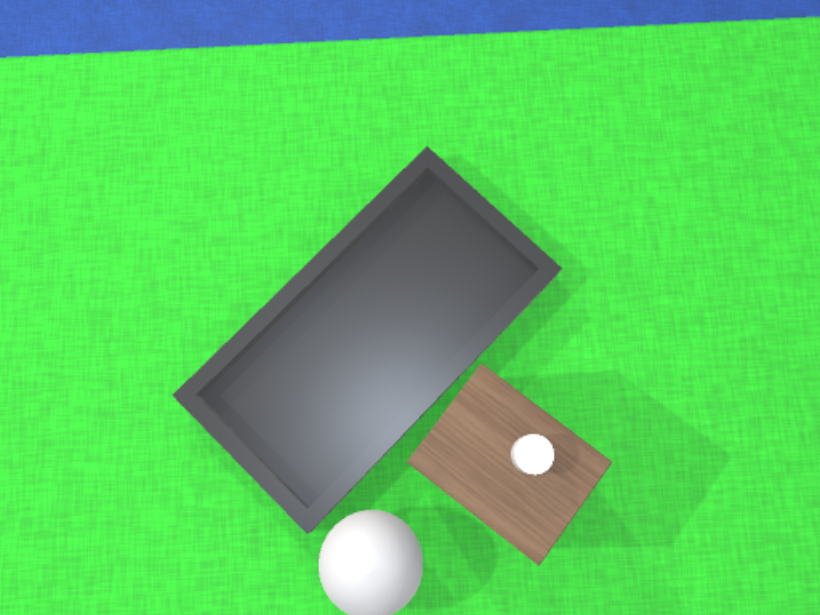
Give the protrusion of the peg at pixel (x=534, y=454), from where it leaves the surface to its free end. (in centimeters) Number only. 1.0
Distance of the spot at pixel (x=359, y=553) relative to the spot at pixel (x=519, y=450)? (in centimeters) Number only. 7.7
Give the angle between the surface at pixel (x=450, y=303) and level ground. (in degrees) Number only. 0
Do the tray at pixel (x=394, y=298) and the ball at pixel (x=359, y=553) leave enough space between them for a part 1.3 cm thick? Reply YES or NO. NO
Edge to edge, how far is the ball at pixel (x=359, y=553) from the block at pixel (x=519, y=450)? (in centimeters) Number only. 2.0
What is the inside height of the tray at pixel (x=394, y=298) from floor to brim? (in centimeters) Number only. 0.9
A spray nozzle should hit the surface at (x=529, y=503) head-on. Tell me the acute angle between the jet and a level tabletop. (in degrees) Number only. 90
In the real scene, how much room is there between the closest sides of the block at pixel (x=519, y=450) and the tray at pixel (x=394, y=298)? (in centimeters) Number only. 0.4
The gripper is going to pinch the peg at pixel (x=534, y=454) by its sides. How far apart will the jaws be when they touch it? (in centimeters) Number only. 1.4
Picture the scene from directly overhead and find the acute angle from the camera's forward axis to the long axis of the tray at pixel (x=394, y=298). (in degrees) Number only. 45
